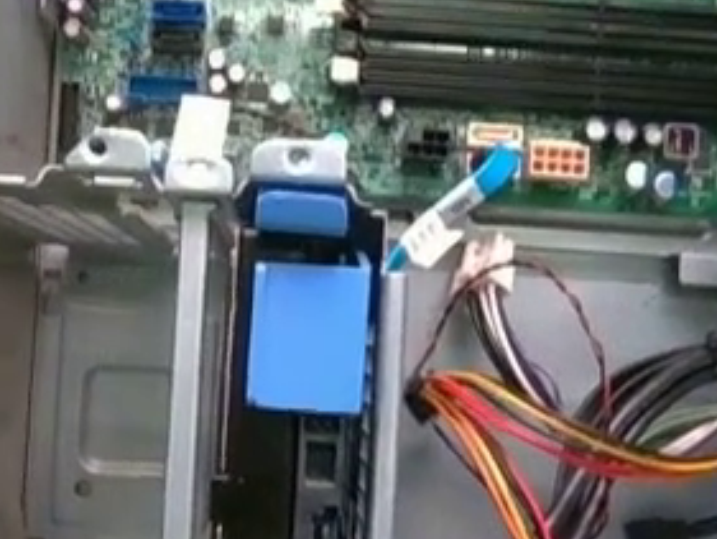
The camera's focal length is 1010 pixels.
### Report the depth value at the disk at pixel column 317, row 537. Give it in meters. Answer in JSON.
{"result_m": 0.185}

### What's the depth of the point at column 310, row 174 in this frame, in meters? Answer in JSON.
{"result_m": 0.182}

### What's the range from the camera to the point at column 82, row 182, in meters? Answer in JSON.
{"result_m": 0.193}

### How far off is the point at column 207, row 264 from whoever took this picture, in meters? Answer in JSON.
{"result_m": 0.185}

